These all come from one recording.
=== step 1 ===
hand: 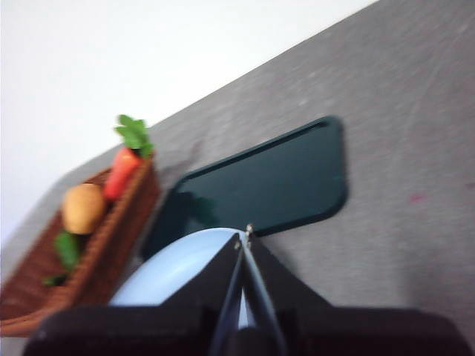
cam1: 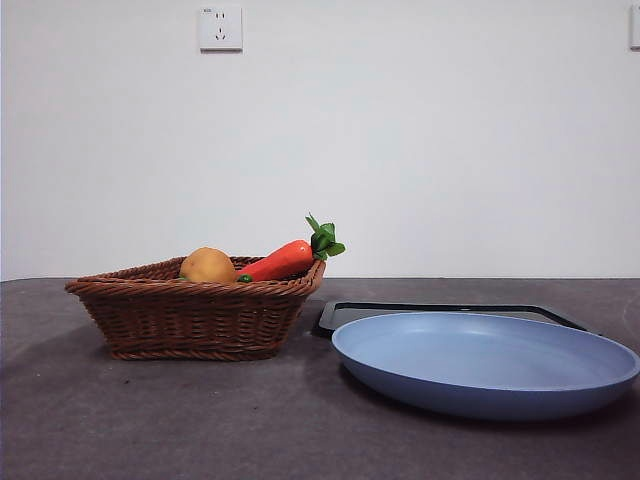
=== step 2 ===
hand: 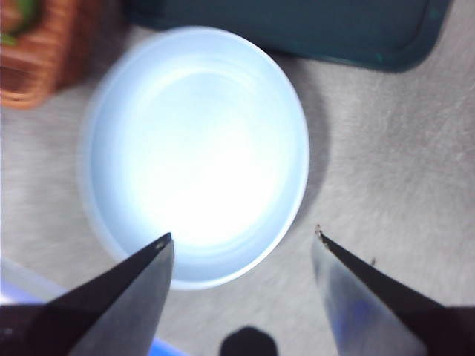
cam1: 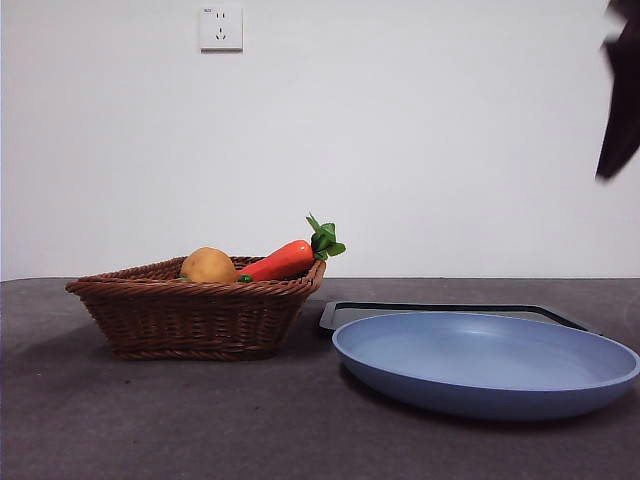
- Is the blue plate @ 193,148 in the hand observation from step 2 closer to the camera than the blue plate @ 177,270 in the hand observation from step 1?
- Yes
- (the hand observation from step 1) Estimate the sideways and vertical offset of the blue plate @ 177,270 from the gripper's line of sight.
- 7cm to the left, then 14cm down
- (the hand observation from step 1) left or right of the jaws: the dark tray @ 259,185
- Right
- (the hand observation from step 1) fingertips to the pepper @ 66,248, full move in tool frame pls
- 24cm to the left, then 19cm down, then 28cm forward
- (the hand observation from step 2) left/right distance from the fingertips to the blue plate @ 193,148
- 4cm to the left
